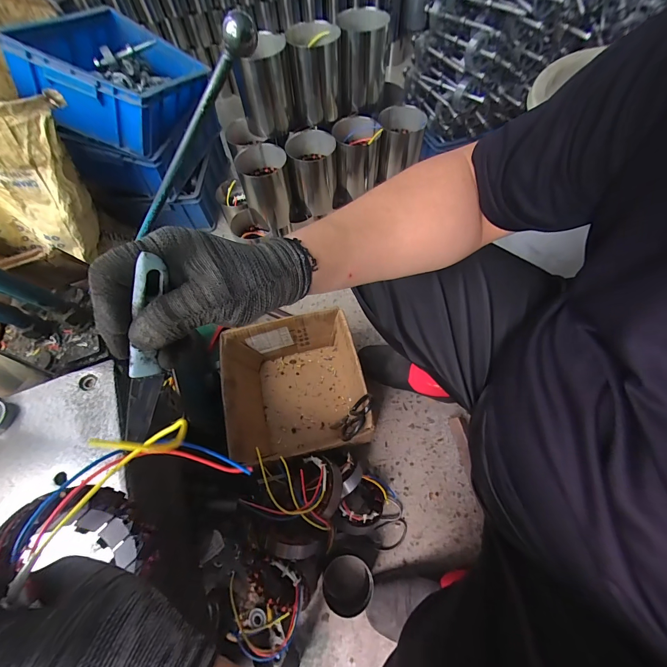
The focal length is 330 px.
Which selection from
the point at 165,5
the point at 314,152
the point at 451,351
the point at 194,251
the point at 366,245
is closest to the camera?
the point at 194,251

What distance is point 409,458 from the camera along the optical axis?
0.751 m

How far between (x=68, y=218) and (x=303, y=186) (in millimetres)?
552

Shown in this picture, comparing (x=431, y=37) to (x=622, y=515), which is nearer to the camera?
(x=622, y=515)

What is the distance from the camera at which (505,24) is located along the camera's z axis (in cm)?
84.7

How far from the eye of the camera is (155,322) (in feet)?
0.655

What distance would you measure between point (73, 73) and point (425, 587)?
1.249m

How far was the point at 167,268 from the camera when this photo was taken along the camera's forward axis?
20.8 cm

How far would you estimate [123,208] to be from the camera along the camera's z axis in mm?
1030

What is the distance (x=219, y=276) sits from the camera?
0.212 meters

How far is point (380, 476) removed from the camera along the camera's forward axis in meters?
0.730

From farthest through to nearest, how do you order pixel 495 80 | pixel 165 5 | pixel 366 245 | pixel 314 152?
pixel 165 5, pixel 495 80, pixel 314 152, pixel 366 245

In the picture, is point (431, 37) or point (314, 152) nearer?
point (314, 152)

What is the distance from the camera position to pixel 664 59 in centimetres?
19.7

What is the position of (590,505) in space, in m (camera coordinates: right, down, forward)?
(0.190, 0.127, 0.242)

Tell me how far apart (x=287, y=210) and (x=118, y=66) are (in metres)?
0.573

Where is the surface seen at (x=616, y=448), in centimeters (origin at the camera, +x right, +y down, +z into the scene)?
(20.9, 8.5, 24.1)

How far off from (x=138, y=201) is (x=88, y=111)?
0.881 ft

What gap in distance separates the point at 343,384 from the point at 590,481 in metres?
0.606

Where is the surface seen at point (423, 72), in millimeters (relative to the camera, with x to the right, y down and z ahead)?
(281, -816, 1021)

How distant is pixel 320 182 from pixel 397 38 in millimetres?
1177

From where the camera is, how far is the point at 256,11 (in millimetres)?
1289

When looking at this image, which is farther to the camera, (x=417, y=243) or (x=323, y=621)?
(x=323, y=621)
